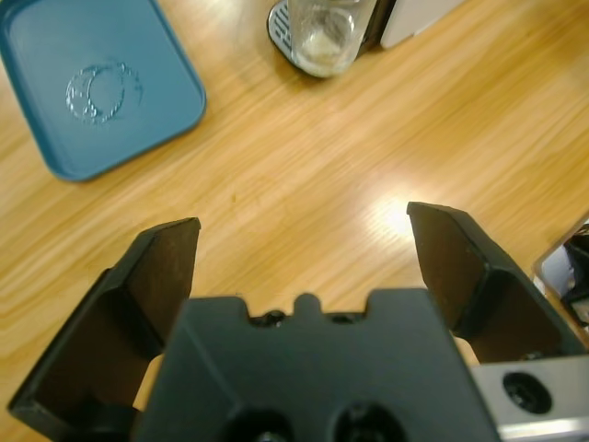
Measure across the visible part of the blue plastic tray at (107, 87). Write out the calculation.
True size ≈ 17.1 cm
Edges: (19, 100), (172, 33)
Apparent size = √((172 − 19)² + (100 − 33)²) = 167 px
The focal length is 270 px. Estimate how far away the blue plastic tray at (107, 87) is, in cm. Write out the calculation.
Depth = focal length × true size / apparent size = 270 × 17.1 / 167 = 27.6 cm
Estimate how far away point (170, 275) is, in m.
0.10
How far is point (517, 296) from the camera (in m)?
0.07
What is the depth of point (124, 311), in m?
0.07
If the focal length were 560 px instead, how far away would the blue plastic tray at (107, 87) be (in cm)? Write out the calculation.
Depth = focal length × true size / apparent size = 560 × 17.1 / 167 = 57.3 cm
